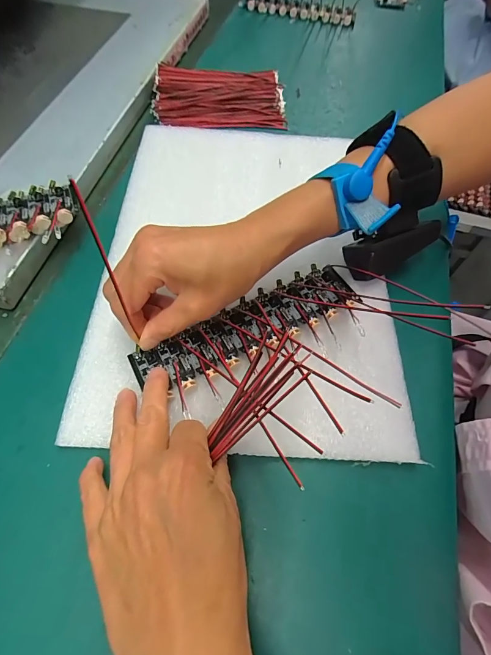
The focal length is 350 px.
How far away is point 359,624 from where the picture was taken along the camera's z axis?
188 mm

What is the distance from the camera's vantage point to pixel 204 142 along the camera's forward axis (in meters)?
0.35

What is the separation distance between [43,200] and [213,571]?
10.89 inches

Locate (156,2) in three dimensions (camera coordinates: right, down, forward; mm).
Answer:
(-130, -472, 511)

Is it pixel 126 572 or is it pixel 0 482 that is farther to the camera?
pixel 0 482

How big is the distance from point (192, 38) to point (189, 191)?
0.30m

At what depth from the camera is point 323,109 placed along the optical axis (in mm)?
406

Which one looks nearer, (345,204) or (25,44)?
(345,204)

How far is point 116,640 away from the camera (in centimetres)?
13.2

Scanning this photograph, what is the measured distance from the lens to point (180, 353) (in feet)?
0.77

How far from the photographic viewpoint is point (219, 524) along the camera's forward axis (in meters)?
0.15

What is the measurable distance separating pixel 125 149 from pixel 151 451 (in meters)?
0.32

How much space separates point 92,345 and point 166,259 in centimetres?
9.4

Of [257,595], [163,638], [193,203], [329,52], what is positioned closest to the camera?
[163,638]

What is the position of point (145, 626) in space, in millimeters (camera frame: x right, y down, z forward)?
(-37, 110, 128)

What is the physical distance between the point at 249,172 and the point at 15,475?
0.989 ft

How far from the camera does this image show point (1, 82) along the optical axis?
385mm

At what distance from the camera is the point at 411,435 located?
8.55 inches

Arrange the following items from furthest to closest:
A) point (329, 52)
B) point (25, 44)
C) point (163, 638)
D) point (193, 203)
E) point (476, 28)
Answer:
point (476, 28), point (329, 52), point (25, 44), point (193, 203), point (163, 638)

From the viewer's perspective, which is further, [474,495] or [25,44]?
[25,44]

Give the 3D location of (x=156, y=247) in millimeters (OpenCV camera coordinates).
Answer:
(-47, -43, 186)

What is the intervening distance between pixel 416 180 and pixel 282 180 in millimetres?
140

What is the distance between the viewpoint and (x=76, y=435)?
210 mm
